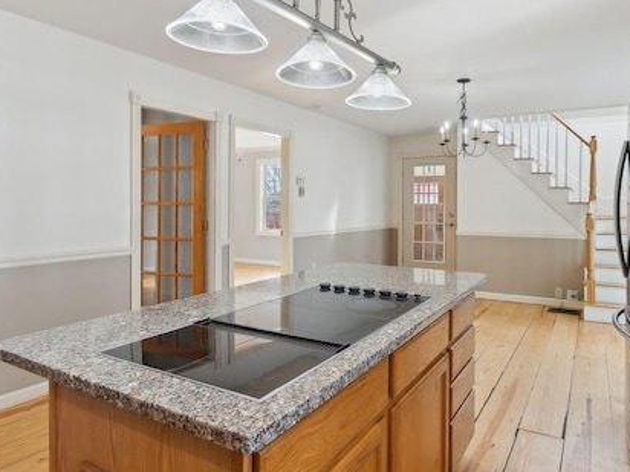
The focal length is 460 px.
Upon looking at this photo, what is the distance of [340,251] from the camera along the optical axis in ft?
19.7

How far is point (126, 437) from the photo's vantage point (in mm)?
1029

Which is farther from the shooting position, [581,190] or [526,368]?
[581,190]

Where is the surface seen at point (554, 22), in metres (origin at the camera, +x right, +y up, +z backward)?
(1.46, 1.31, -2.67)

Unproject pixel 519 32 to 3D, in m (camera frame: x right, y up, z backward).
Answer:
(1.33, 1.32, -2.84)

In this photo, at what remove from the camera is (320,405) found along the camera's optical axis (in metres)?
0.98

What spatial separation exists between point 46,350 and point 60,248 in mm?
2119

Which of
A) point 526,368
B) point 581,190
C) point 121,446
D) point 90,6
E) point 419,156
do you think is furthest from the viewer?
point 419,156

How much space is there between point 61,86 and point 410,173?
5.07 meters

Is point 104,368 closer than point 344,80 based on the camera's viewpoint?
Yes

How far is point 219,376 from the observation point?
106cm

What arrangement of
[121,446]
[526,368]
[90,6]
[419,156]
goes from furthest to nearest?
1. [419,156]
2. [526,368]
3. [90,6]
4. [121,446]

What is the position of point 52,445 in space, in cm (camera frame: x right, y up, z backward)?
(-66, -53, -121)

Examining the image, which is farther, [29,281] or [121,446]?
[29,281]

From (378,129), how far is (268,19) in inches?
158

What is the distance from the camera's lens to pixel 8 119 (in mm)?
2776

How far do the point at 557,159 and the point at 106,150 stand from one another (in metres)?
5.32

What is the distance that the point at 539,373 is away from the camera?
341 cm

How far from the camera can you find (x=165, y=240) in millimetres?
4501

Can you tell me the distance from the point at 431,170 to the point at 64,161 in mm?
5062

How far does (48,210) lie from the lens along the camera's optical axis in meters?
3.00

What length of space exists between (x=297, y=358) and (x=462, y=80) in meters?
3.46

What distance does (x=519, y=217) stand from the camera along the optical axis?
230 inches
